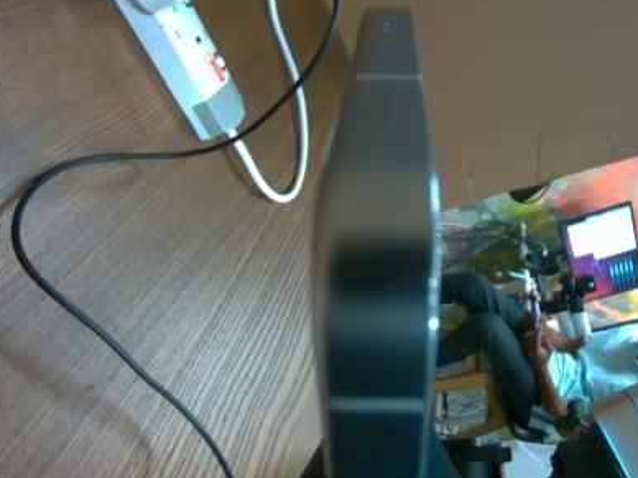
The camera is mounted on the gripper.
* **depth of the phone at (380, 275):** 4.5 cm
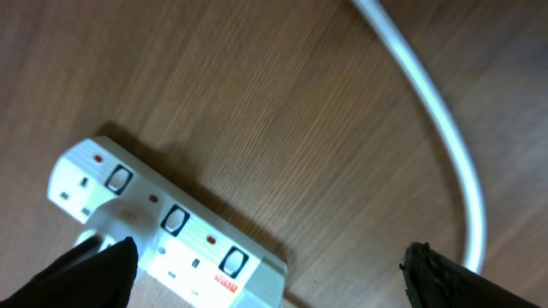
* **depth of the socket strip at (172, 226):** 20.6 cm
